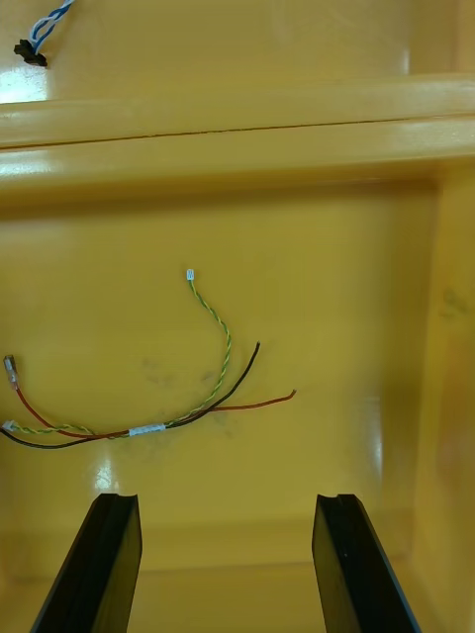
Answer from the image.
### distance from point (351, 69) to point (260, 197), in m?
Around 0.079 m.

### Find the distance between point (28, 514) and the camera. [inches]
10.8 in, roughly.

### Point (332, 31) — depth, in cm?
19.6 cm from the camera.

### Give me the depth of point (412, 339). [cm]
Close to 24.3 cm.

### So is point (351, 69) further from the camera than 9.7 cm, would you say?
Yes.

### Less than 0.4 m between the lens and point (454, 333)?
Yes.

